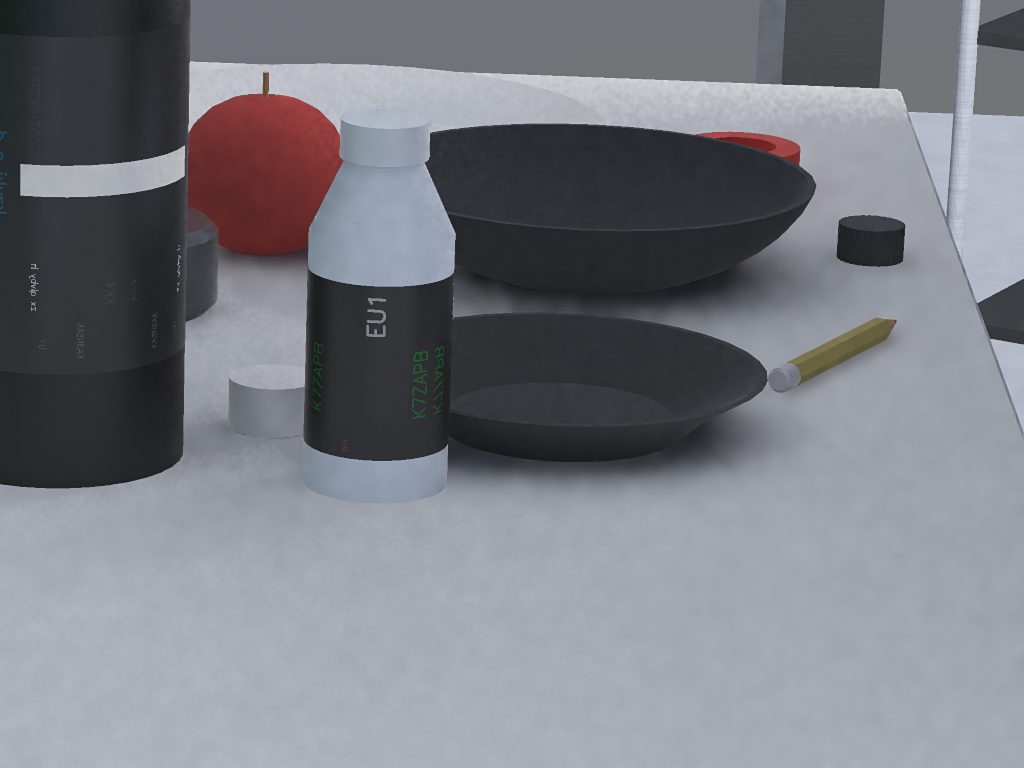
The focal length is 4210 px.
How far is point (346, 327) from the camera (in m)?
1.401
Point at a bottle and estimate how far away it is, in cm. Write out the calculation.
Location: (379, 319)
Endpoints: (374, 502), (385, 109)
Span in pixels = √((385 − 374)² + (502 − 109)²) = 393 px
Actual span ≈ 13.2 cm
Distance from the camera = focal length × actual span ÷ span in pixels = 4210 × 13.2 ÷ 393 = 141.4 cm
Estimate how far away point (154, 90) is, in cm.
139.7
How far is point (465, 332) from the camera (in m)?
1.558
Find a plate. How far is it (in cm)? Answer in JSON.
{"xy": [588, 384], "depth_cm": 154.8}
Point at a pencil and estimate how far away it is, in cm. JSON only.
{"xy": [830, 354], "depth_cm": 158.9}
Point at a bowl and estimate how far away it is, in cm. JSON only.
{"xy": [609, 196], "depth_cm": 178.8}
